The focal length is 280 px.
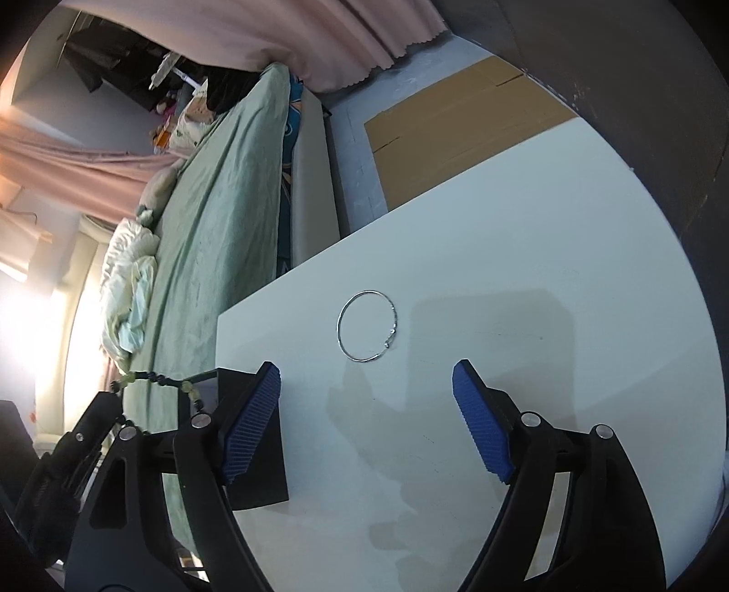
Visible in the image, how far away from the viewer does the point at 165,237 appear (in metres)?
0.93

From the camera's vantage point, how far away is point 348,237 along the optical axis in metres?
0.23

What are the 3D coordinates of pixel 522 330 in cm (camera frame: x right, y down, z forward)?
(8.4, 2.1, 13.3)

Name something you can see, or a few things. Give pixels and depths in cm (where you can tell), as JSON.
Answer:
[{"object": "thin silver wire bangle", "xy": [367, 326]}, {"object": "white rectangular tabletop", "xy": [524, 255], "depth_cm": 14.2}]

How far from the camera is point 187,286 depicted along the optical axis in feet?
1.58

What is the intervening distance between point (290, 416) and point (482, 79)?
3.883ft

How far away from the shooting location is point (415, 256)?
0.19 meters

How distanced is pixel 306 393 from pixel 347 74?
1545mm

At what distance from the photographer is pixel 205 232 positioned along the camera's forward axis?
1.706 feet

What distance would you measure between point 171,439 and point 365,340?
0.473 ft

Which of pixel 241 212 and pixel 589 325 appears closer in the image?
pixel 589 325

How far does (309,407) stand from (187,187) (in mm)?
1155

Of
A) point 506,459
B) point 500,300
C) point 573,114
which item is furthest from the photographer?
point 573,114

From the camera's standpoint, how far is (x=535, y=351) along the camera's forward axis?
0.410 feet

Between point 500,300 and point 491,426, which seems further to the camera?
point 500,300

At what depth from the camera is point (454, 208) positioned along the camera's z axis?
0.18 m

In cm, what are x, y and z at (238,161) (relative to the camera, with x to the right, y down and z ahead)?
(-30.2, -30.8, 56.6)

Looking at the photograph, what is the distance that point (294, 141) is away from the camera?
80.5cm
